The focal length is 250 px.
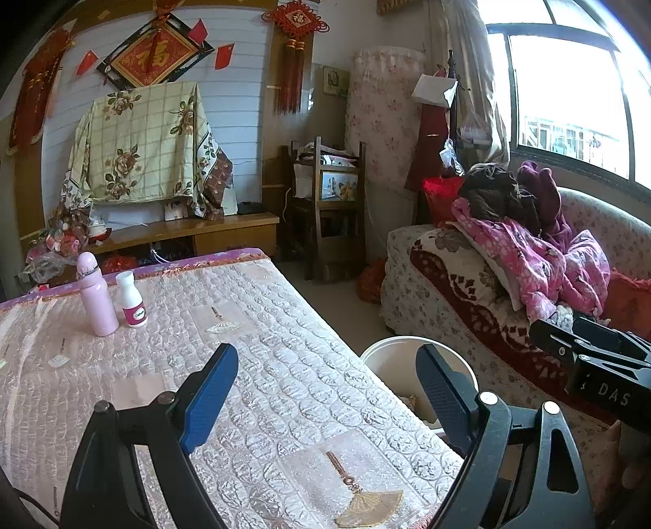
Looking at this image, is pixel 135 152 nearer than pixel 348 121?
Yes

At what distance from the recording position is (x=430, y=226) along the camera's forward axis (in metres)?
0.99

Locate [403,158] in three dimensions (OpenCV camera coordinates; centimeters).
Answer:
(54.1, -83.2, 152.0)

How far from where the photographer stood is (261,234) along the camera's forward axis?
4.945ft

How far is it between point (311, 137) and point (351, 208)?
27.72 inches

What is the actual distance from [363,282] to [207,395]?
1382 millimetres

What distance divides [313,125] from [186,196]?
109.0 cm

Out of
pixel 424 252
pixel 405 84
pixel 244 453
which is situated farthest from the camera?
pixel 405 84

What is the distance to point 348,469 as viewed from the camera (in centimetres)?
20.9

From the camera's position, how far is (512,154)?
3.675ft

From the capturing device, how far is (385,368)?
0.57 meters

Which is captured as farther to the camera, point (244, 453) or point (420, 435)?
point (420, 435)

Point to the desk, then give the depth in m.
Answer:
[285,366], 0.355 m

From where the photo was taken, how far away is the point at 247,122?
1447 millimetres

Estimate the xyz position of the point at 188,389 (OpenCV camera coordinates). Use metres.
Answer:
(-0.049, 0.040, 0.075)

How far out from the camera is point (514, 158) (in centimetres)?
110.1

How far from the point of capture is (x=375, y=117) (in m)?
1.45

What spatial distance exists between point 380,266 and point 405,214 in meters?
0.53
